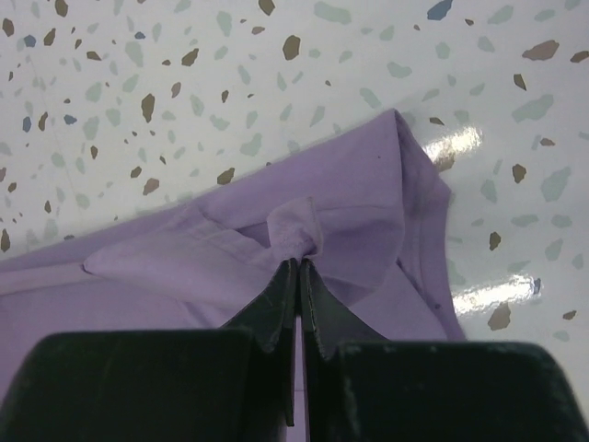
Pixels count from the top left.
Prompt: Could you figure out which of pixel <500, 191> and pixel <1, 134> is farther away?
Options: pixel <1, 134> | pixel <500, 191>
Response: pixel <1, 134>

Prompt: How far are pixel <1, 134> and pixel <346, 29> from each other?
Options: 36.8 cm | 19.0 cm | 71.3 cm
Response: 36.8 cm

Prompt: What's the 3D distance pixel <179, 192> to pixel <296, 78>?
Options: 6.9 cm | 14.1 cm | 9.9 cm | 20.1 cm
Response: 14.1 cm

